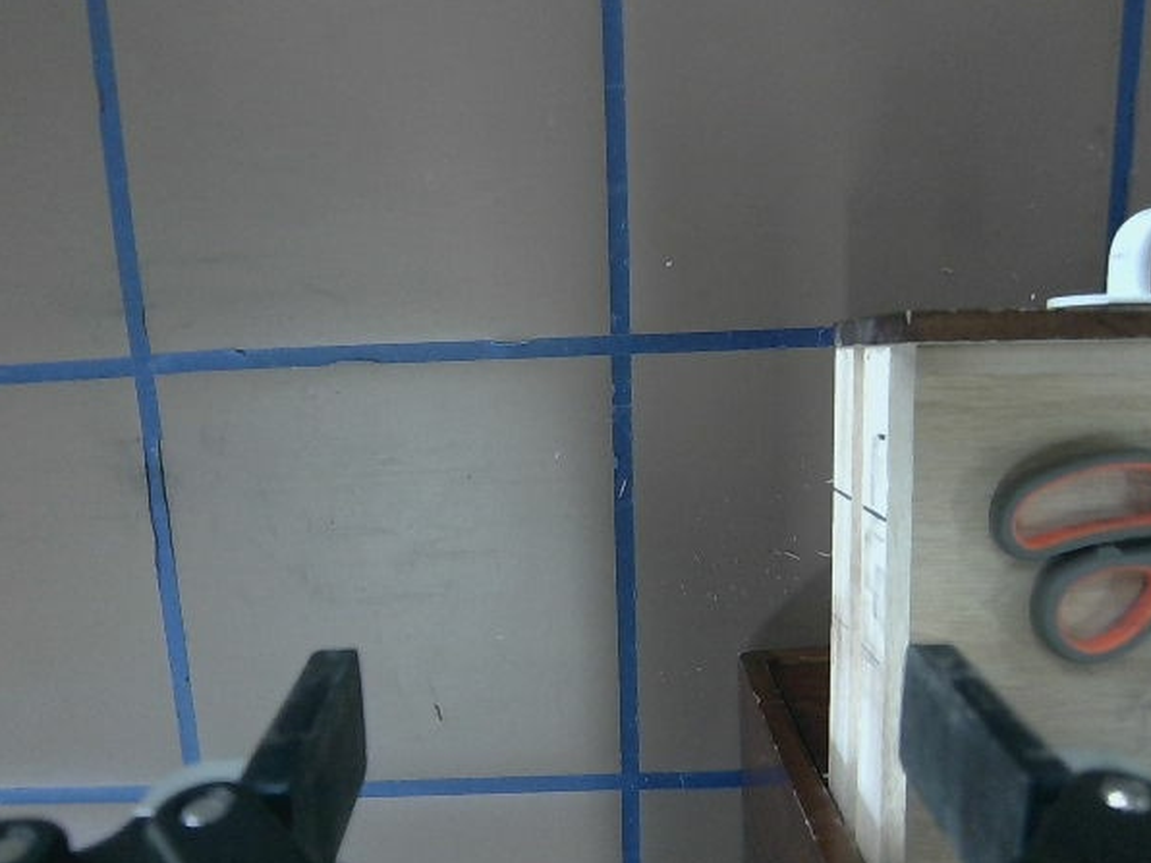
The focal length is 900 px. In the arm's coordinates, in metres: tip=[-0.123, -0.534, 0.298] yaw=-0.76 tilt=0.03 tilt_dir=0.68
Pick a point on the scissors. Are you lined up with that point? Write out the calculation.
Scissors: pixel (1090, 516)
Where the gripper would land: (601, 414)
Error right in the picture: about 0.178 m
Error up in the picture: about -0.024 m
Picture right, in the arm's axes = (cos(yaw), sin(yaw)) = (cos(-0.76), sin(-0.76)) = (0.725, -0.689)
Picture up, in the arm's axes = (-sin(yaw), cos(yaw)) = (0.689, 0.725)
Move = error right * picture right + error up * picture up = 0.178 * (0.725, -0.689) + (-0.024) * (0.689, 0.725) = (0.113, -0.140) m
New position = tip + move = (-0.123, -0.534) + (0.113, -0.140) = (-0.010, -0.674) m
Length of the move = sqrt(0.113^2 + (-0.140)^2) = 0.180 m
Lined up (within 0.02 m)? 0.180 >= 0.02, so no
